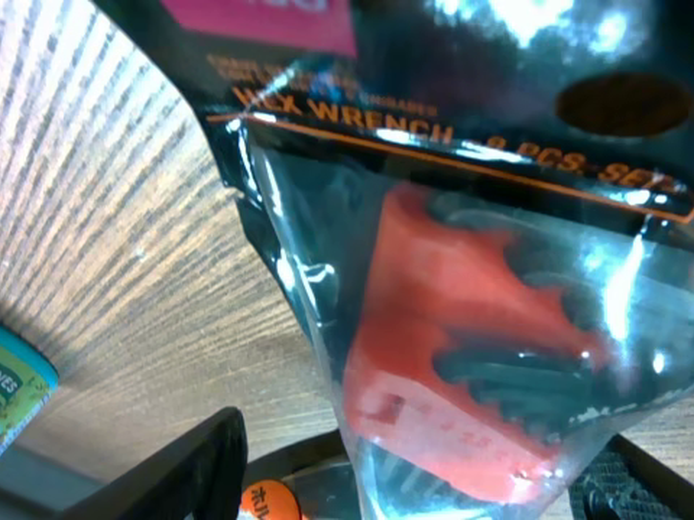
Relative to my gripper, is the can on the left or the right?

Left.

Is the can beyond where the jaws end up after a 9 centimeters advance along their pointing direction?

No.

